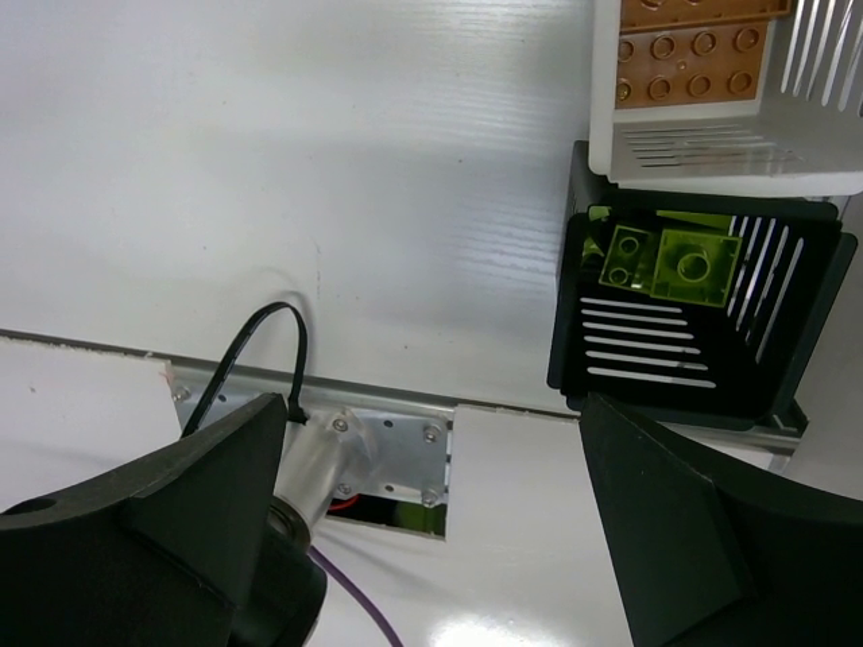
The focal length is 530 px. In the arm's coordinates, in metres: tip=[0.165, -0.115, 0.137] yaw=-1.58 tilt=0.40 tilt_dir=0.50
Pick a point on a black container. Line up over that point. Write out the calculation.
Black container: at (726, 367)
Where the gripper would land: (492, 229)
Gap right in the picture ≈ 0.106 m
Gap up in the picture ≈ -0.028 m
Picture right, in the arm's axes = (cos(yaw), sin(yaw)) = (cos(-1.58), sin(-1.58)) = (-0.009, -1.000)
Picture up, in the arm's axes = (-sin(yaw), cos(yaw)) = (1.000, -0.009)
Move = gap right × picture right + gap up × picture up = 0.106 × (-0.009, -1.000) + (-0.028) × (1.000, -0.009) = (-0.029, -0.106) m
New position = tip + move = (0.165, -0.115) + (-0.029, -0.106) = (0.136, -0.221) m
Length of the move = √((-0.029)² + (-0.106)²) = 0.110 m
Lined up before the move (within 0.02 m)? 0.110 ≥ 0.02, so no
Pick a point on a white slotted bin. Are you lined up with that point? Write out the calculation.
White slotted bin: at (789, 142)
Where the gripper would land: (492, 229)
Gap right in the picture ≈ 0.110 m
Gap up in the picture ≈ 0.059 m
Picture right, in the arm's axes = (cos(yaw), sin(yaw)) = (cos(-1.58), sin(-1.58)) = (-0.009, -1.000)
Picture up, in the arm's axes = (-sin(yaw), cos(yaw)) = (1.000, -0.009)
Move = gap right × picture right + gap up × picture up = 0.110 × (-0.009, -1.000) + 0.059 × (1.000, -0.009) = (0.058, -0.111) m
New position = tip + move = (0.165, -0.115) + (0.058, -0.111) = (0.223, -0.226) m
Length of the move = √(0.058² + (-0.111)²) = 0.125 m
Lined up (within 0.02 m)? 0.125 ≥ 0.02, so no
